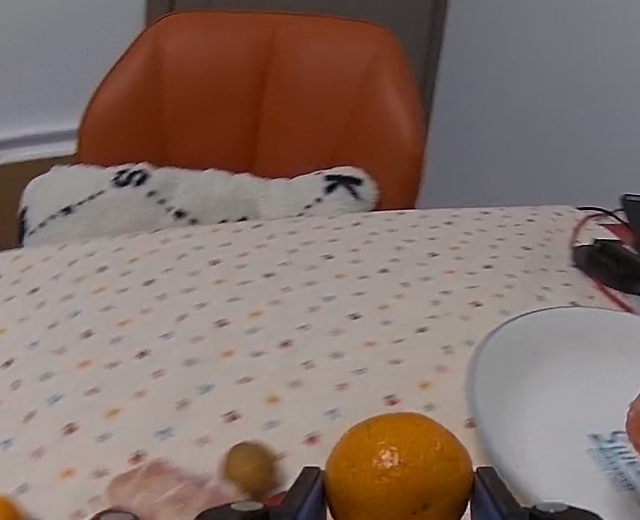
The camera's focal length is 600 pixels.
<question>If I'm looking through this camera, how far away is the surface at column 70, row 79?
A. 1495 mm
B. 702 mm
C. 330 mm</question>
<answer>A.</answer>
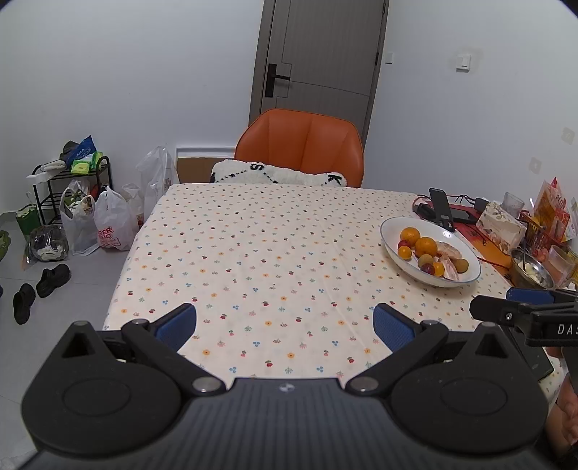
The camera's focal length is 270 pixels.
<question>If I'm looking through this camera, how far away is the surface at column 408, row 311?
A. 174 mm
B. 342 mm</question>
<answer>B.</answer>
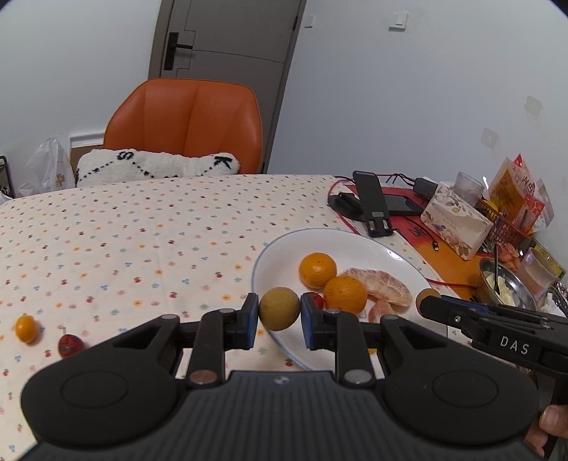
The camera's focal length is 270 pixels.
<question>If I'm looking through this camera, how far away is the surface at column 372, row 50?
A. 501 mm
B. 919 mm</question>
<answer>B.</answer>
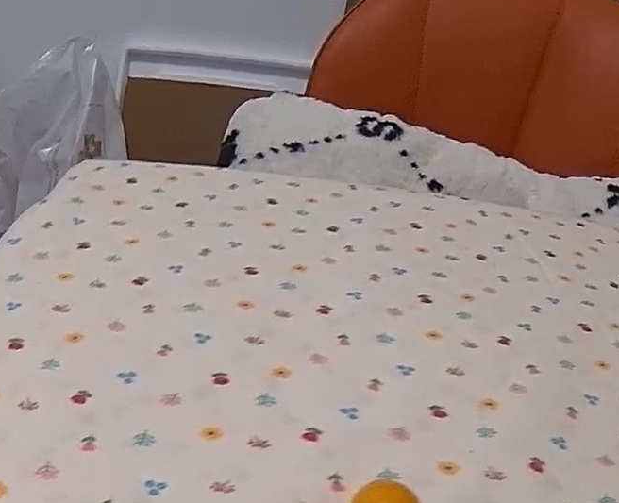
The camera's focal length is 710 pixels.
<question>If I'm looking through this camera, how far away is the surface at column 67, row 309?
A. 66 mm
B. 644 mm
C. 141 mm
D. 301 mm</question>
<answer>D.</answer>
